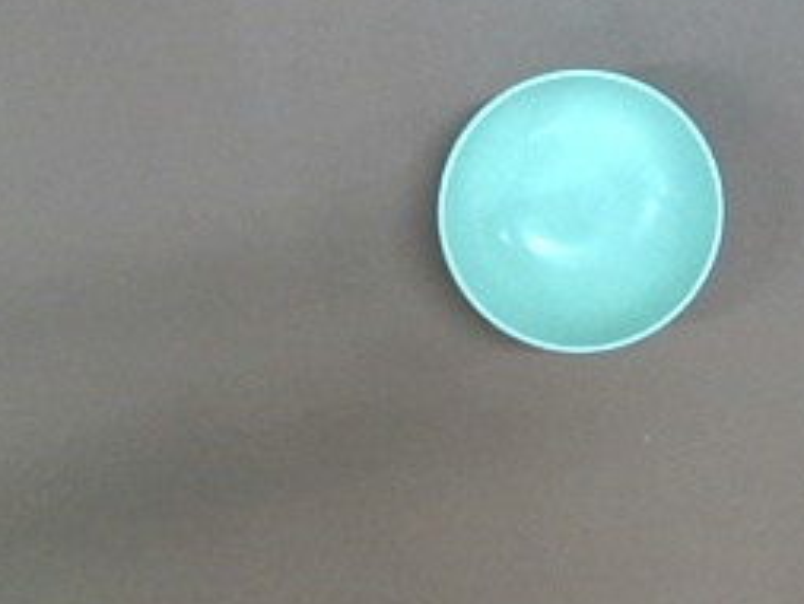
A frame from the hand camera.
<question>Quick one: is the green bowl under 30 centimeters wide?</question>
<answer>Yes</answer>
